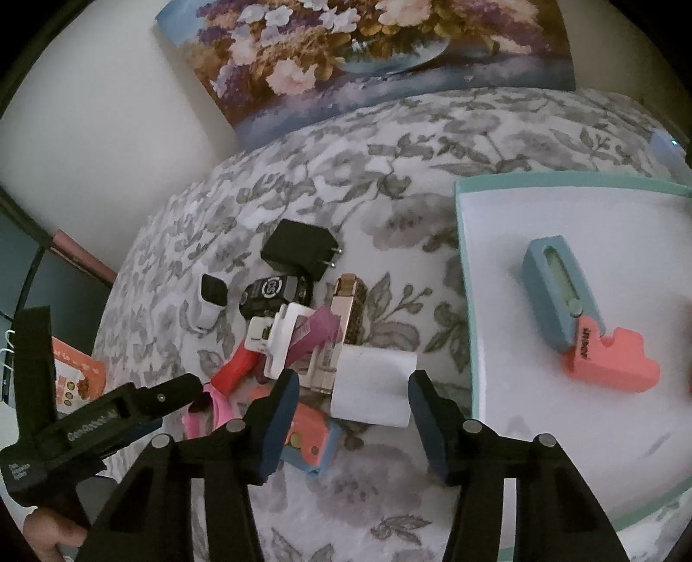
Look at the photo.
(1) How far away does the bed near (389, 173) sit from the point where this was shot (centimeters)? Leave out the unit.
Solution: 23
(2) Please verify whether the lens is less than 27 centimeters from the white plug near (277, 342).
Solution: yes
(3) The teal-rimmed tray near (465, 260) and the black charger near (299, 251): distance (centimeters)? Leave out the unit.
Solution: 12
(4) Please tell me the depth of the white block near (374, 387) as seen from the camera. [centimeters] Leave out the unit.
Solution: 13
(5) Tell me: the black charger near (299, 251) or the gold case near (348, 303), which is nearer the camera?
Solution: gold case
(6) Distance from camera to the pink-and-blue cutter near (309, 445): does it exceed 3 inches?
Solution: yes
